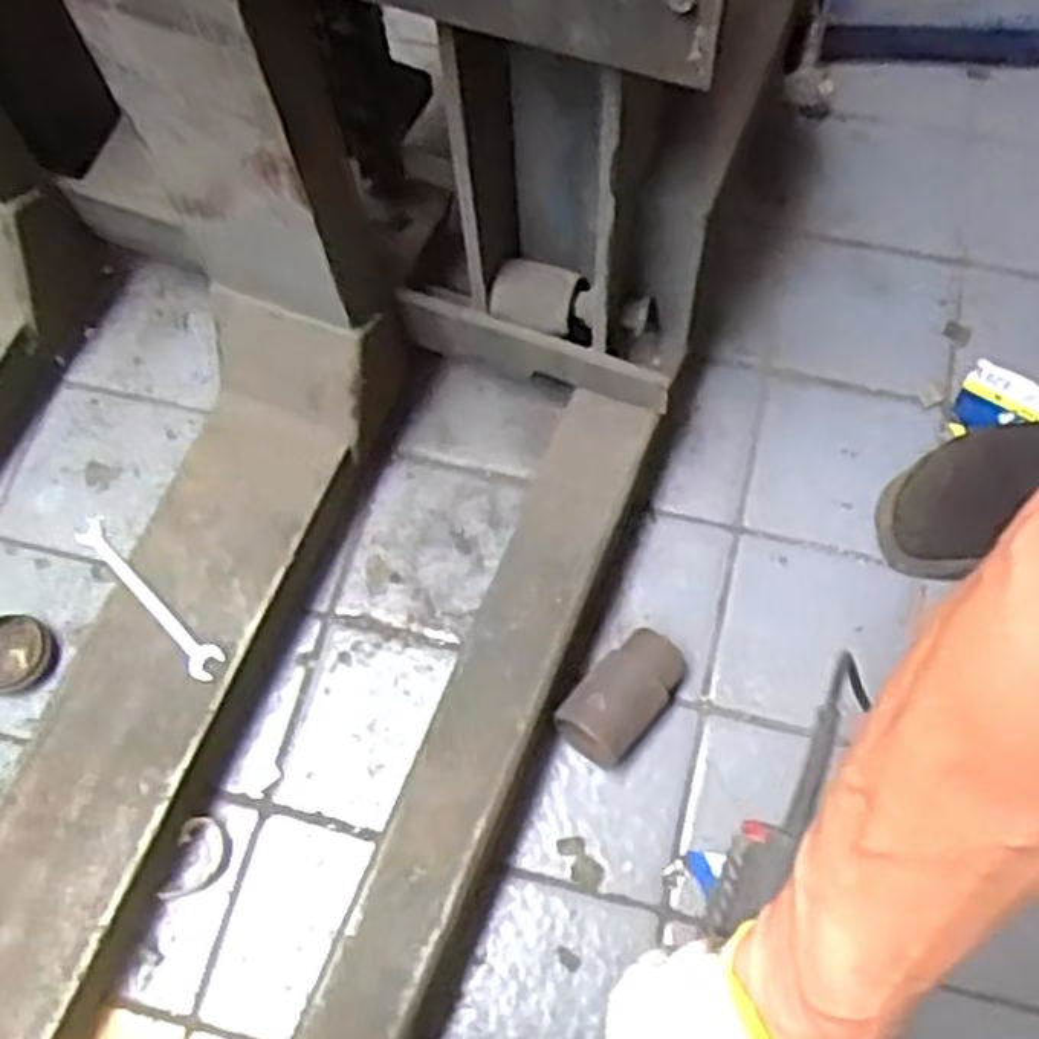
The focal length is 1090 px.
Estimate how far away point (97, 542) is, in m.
0.815
